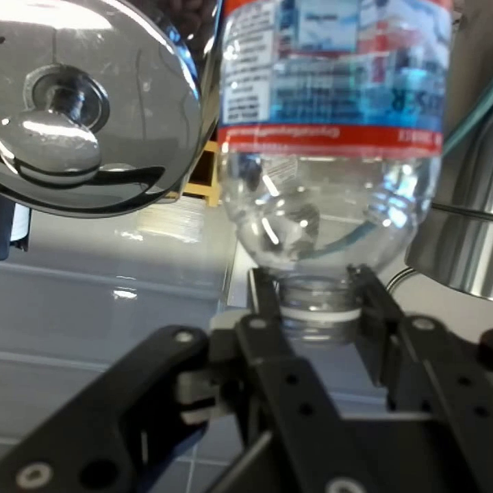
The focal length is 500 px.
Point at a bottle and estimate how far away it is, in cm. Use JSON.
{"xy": [333, 74], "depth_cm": 12.8}
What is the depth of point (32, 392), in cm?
56.3
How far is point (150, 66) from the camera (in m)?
0.21
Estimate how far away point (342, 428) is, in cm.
8.2
